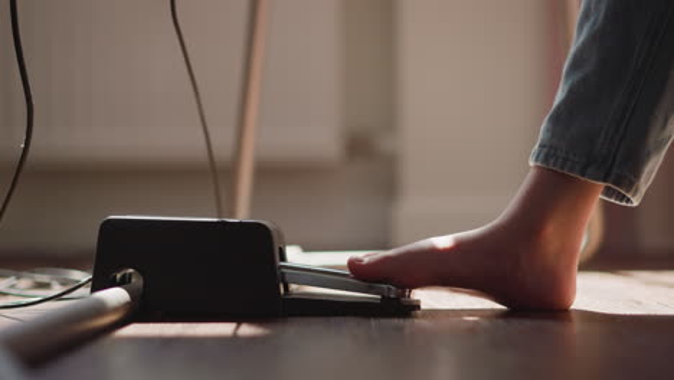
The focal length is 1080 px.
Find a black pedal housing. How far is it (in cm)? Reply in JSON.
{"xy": [213, 271], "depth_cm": 97.0}
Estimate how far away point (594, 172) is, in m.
0.947
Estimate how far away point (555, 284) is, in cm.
102.8
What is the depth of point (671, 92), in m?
0.947
